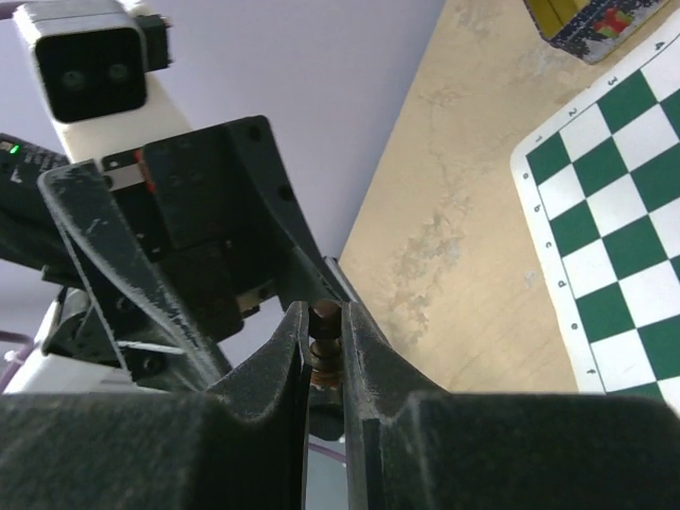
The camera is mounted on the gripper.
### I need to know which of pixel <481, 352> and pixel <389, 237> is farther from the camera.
Pixel <389, 237> is further away.

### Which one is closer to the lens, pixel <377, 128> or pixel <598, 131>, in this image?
The nearer one is pixel <598, 131>.

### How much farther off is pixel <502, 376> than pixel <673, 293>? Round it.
I'd say 11 cm.

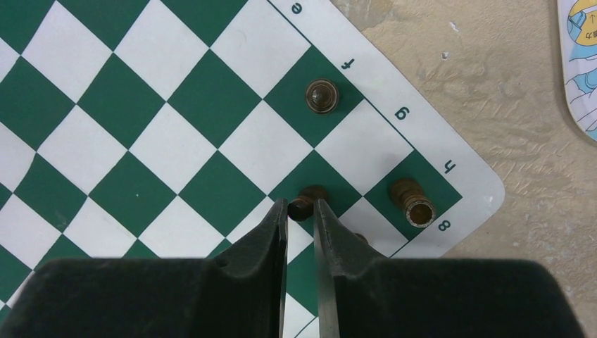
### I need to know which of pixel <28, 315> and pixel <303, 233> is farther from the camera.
Pixel <303, 233> is further away.

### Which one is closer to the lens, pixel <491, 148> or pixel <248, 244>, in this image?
The nearer one is pixel <248, 244>.

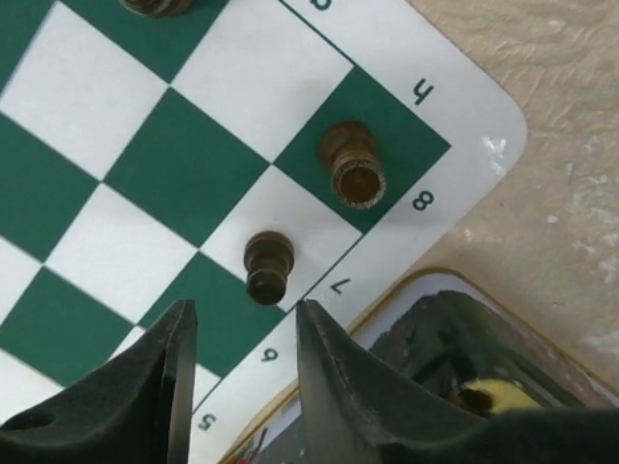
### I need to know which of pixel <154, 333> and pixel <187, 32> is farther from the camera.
Pixel <187, 32> is further away.

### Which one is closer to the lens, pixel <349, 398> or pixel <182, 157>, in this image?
The nearer one is pixel <349, 398>.

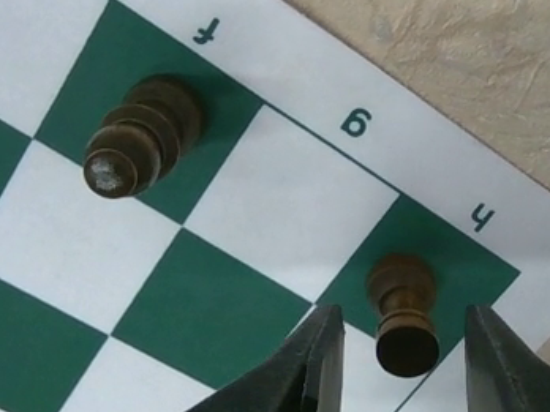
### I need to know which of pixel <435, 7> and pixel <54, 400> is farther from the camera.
Pixel <54, 400> is further away.

